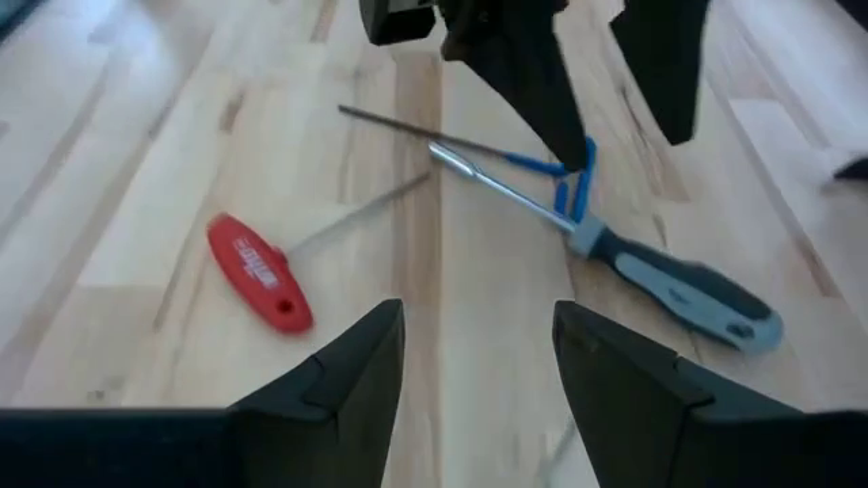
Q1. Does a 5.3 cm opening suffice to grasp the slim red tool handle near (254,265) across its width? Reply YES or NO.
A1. YES

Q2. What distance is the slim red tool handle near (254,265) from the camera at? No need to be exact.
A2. 8 in

